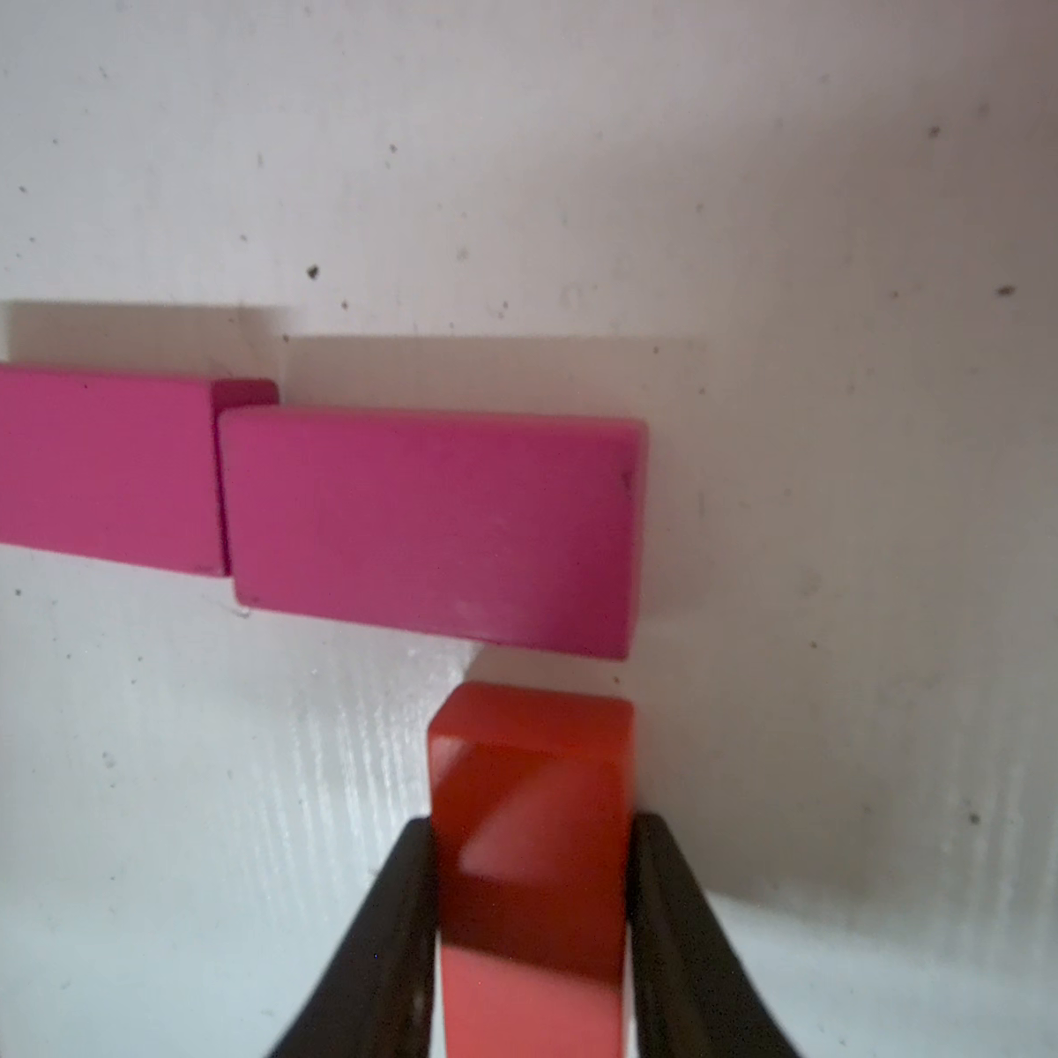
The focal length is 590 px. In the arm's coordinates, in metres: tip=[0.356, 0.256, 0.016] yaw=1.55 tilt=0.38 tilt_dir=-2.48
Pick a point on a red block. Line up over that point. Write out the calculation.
Red block: at (531, 779)
Spot straight below the gripper: (524, 859)
Gap right in the picture ≈ 0.003 m
Gap up in the picture ≈ 0.018 m
Picture right, in the arm's axes = (cos(yaw), sin(yaw)) = (cos(1.55), sin(1.55)) = (0.021, 1.000)
Picture up, in the arm's axes = (-sin(yaw), cos(yaw)) = (-1.000, 0.021)
Move = gap right × picture right + gap up × picture up = 0.003 × (0.021, 1.000) + 0.018 × (-1.000, 0.021) = (-0.018, 0.003) m
Target = tip + move = (0.356, 0.256) + (-0.018, 0.003) = (0.338, 0.259) m
Distance to move = √((-0.018)² + 0.003²) = 0.018 m
Lined up to begin with (within 0.02 m)? 0.018 < 0.02, so yes
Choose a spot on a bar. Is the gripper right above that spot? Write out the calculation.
Bar: at (430, 525)
Spot straight below the gripper: (524, 859)
Gap right in the picture ≈ -0.012 m
Gap up in the picture ≈ 0.052 m
Picture right, in the arm's axes = (cos(yaw), sin(yaw)) = (cos(1.55), sin(1.55)) = (0.021, 1.000)
Picture up, in the arm's axes = (-sin(yaw), cos(yaw)) = (-1.000, 0.021)
Move = gap right × picture right + gap up × picture up = -0.012 × (0.021, 1.000) + 0.052 × (-1.000, 0.021) = (-0.052, -0.011) m
Target = tip + move = (0.356, 0.256) + (-0.052, -0.011) = (0.304, 0.245) m
Distance to move = √((-0.052)² + (-0.011)²) = 0.053 m
Lined up (within 0.02 m)? 0.053 ≥ 0.02, so no
